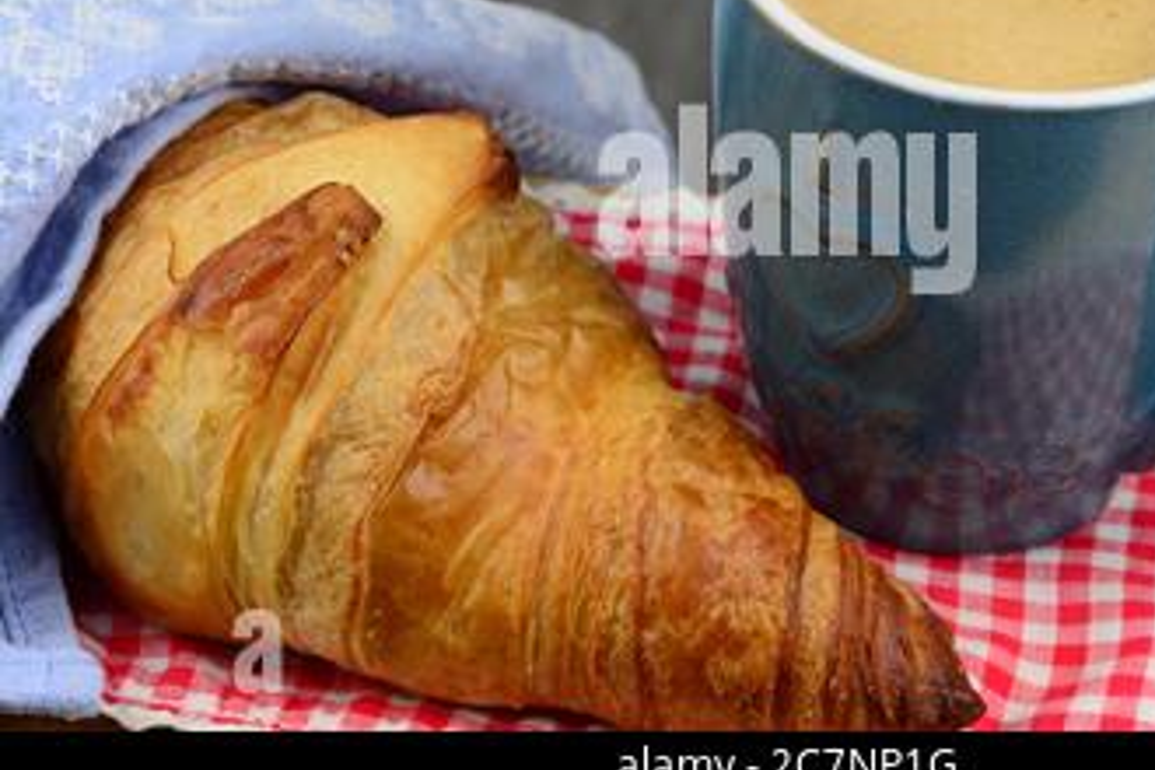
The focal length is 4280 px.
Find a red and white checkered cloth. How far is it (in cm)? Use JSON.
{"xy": [1086, 610], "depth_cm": 65.2}
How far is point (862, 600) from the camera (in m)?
0.60
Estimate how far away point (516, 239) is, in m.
0.63
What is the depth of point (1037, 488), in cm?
64.6
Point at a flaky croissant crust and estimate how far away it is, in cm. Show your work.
Position in the image: (442, 446)
Edges: (99, 264), (967, 719)
Apparent size = sqrt((967 - 99)^2 + (719 - 264)^2) = 980 px
True size ≈ 13.8 cm
Distance from the camera = focal length * true size / apparent size = 4280 * 13.8 / 980 = 60.3 cm
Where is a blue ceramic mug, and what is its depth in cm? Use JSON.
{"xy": [1044, 211], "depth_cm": 60.0}
